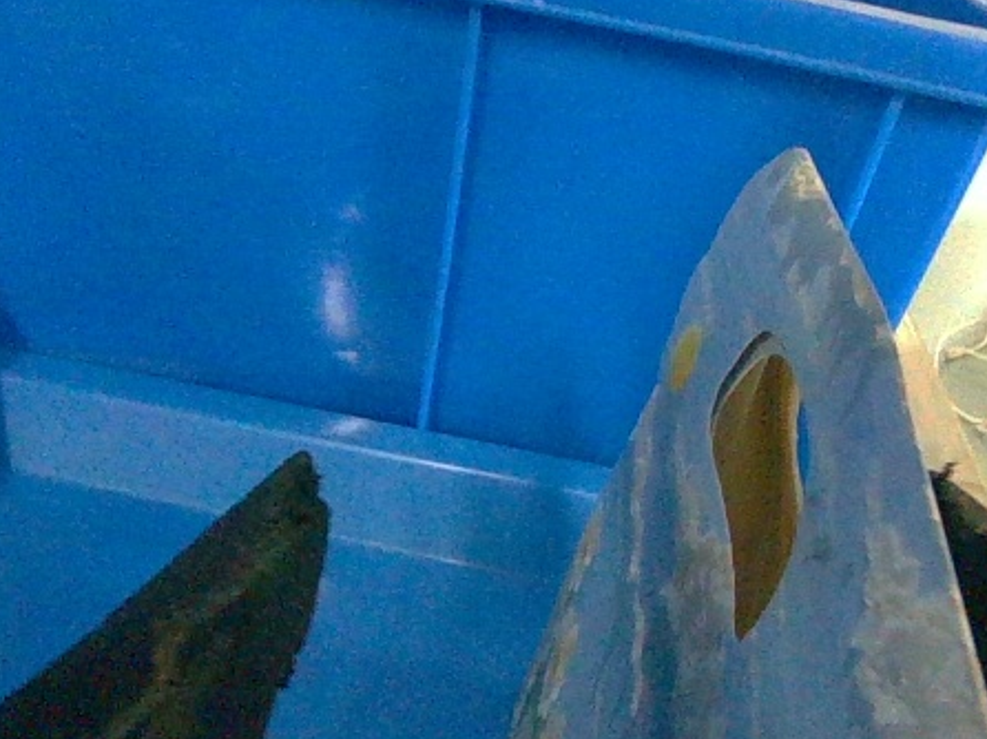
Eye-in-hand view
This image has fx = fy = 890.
Q: fingertips—the washed-out blue bag at pixel (780, 620) distance, in centimetres?
A: 2 cm, roughly.
